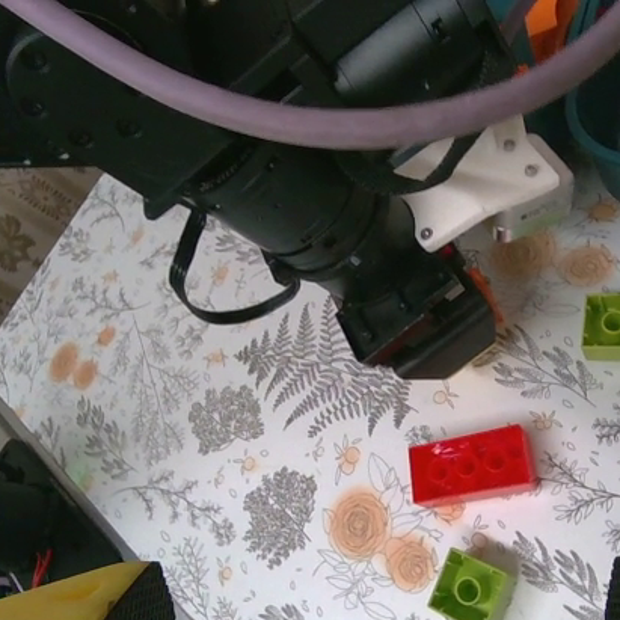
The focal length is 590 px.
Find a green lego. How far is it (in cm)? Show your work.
Pixel: (474, 592)
Edges: (439, 579), (504, 609)
Size in the image = √((504 − 439)² + (609 − 579)²) = 72 px
Physical size ≈ 3.4 cm
Depth = focal length × physical size ÷ size in the image = 590 × 3.4 ÷ 72 = 27.9 cm
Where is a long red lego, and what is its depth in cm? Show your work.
Pixel: (477, 466)
Edges: (412, 478), (531, 456)
Size in the image = √((531 − 412)² + (478 − 456)²) = 121 px
Physical size ≈ 6.5 cm
Depth = focal length × physical size ÷ size in the image = 590 × 6.5 ÷ 121 = 31.7 cm
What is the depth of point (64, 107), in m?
0.154
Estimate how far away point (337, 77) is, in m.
0.183
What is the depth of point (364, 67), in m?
0.180
